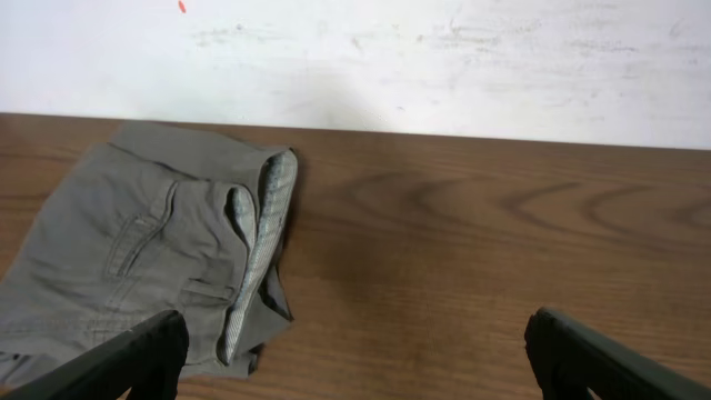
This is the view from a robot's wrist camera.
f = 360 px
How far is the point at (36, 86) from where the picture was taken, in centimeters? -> ~47.8 centimeters
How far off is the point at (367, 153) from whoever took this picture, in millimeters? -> ~473 millimeters
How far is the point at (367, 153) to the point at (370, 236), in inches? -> ~4.7 inches
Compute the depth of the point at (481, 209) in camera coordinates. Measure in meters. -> ~0.427 meters
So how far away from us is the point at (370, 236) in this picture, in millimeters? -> ~409 millimeters
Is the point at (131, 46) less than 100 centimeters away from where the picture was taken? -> yes
